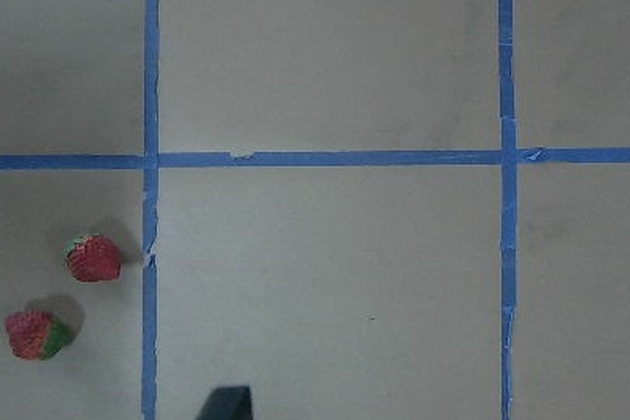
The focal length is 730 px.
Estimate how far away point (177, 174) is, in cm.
49.6
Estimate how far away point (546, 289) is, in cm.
49.1
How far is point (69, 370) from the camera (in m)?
0.49
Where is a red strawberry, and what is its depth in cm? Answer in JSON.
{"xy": [93, 256], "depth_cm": 46.7}
